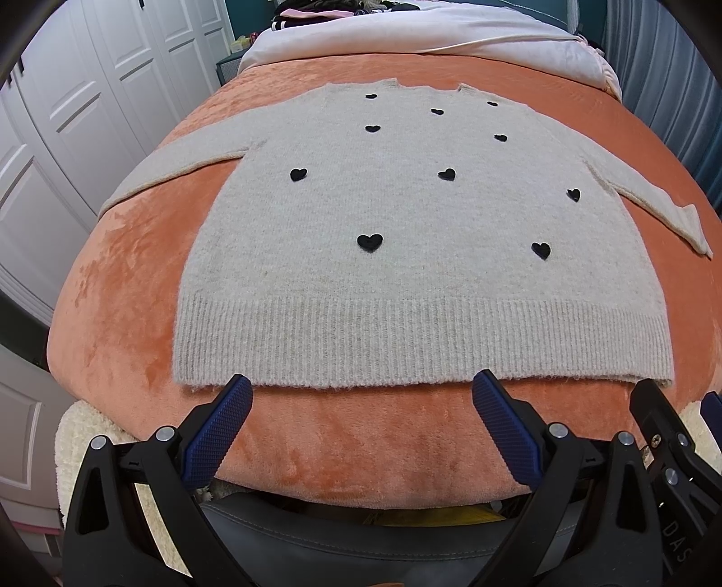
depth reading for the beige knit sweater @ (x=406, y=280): 206 millimeters
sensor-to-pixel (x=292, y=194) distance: 267 millimeters
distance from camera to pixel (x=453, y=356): 174 millimeters
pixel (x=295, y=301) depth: 201 millimeters
